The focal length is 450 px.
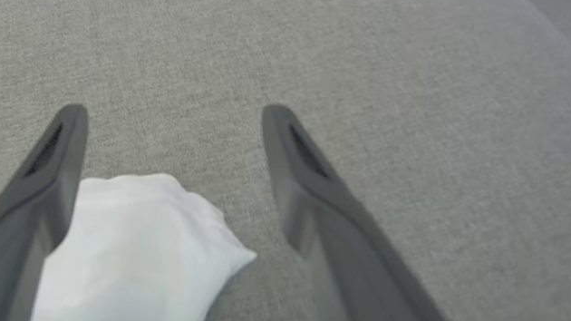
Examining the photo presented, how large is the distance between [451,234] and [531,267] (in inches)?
1.18

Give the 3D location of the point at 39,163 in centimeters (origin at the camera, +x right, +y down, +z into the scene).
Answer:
(-4.8, 0.1, 8.1)

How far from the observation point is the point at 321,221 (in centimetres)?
8.5

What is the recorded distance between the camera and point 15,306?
2.57 inches

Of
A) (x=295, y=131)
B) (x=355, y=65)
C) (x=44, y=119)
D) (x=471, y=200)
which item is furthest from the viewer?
(x=355, y=65)

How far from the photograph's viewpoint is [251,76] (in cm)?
22.1

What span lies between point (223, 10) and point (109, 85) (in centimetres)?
8.0

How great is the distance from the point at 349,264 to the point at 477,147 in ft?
0.54

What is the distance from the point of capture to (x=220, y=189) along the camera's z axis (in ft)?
0.62

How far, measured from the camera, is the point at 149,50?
21.9cm

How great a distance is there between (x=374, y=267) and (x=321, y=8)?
0.20m

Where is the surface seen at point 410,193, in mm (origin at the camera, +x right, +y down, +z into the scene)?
(50, 13, 208)

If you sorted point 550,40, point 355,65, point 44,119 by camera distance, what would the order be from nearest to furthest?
point 44,119
point 355,65
point 550,40

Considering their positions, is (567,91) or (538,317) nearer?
(538,317)

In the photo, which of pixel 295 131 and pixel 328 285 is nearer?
pixel 328 285

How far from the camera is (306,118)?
0.21 meters

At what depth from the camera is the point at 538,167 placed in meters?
0.23

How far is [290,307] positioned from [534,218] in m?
0.11

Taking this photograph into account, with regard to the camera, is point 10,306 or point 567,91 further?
point 567,91

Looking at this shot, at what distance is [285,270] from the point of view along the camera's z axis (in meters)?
0.18

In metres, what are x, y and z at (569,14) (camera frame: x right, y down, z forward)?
(0.416, -0.221, 0.744)

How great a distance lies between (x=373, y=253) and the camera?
79 millimetres

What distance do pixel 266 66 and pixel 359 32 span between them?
58 millimetres
